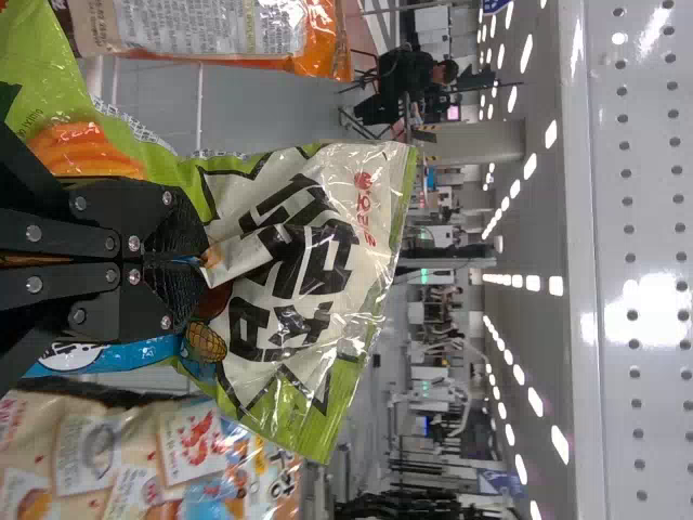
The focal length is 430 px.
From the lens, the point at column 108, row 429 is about 8.5 inches away.
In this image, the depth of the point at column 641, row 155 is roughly 9.4 inches.
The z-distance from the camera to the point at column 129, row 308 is 5.1 inches.
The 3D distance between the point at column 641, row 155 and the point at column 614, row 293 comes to 3.1 inches.
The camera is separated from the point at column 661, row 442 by 9.0 inches.
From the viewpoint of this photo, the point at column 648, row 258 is 9.3 inches away.
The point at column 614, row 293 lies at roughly 9.4 inches from the camera.
